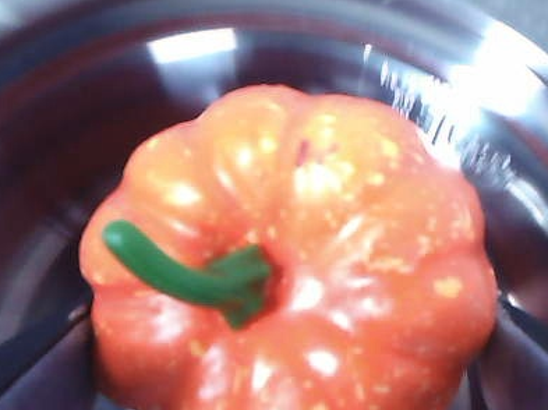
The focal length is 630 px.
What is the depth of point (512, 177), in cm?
18.4
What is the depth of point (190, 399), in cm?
8.6
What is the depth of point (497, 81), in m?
0.18
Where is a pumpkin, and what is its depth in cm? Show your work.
Pixel: (294, 285)
Endpoints: (87, 281), (497, 292)
Apparent span = sqrt((497 - 87)^2 + (292 - 281)^2) = 410 px
Real span: about 6.8 cm
Depth = focal length * real span / apparent span = 630 * 6.8 / 410 = 10.4 cm
